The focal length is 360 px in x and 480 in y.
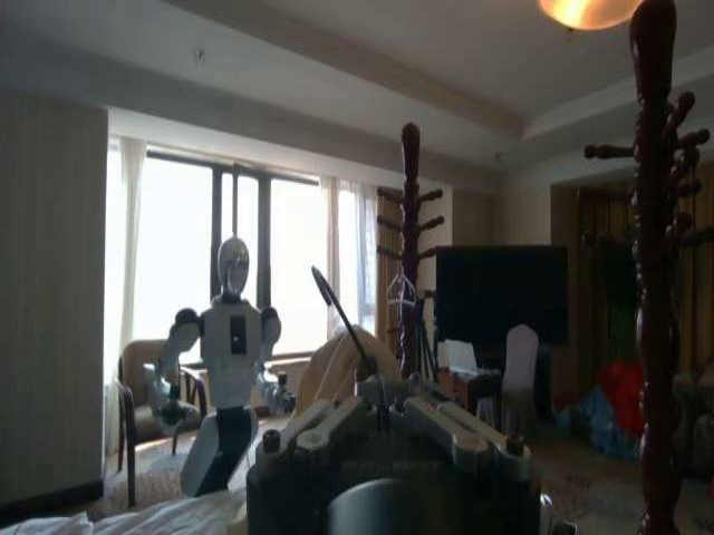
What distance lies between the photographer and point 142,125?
10.344ft

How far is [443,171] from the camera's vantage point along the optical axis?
470.9 centimetres

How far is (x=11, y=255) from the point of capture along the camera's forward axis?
8.286ft

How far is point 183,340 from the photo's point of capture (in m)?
1.68

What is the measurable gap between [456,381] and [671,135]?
3007mm

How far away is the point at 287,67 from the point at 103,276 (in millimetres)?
1901

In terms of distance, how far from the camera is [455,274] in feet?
15.35

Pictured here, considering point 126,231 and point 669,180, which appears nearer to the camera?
point 669,180

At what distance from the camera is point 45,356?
2599mm

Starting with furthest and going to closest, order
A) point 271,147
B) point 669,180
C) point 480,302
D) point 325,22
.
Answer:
point 480,302, point 271,147, point 325,22, point 669,180

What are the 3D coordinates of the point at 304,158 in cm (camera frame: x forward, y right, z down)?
(394.5, -64.3, -90.3)

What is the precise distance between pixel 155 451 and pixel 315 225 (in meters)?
2.77

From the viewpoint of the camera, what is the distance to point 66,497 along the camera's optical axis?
2.64 meters

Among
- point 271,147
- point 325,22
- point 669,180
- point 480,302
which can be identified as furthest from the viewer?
point 480,302

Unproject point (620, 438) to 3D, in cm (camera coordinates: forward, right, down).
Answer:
(363.8, 259.7, 128.3)

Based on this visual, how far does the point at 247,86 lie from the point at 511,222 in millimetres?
3919

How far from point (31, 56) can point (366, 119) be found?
2.63 metres

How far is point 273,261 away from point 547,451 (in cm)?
357.4

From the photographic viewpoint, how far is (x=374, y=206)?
5392 mm

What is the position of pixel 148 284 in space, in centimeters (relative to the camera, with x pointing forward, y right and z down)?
(388.9, -231.1, 12.4)

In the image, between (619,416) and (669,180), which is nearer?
(669,180)

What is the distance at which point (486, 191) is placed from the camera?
5.31 metres

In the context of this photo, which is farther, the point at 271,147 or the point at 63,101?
the point at 271,147
